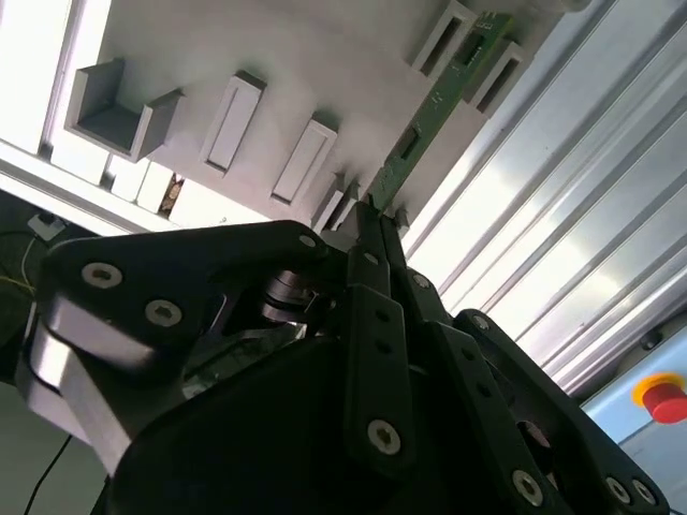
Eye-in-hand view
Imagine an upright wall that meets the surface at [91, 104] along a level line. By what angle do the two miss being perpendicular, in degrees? 87
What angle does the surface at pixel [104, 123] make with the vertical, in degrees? 8
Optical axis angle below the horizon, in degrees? 59
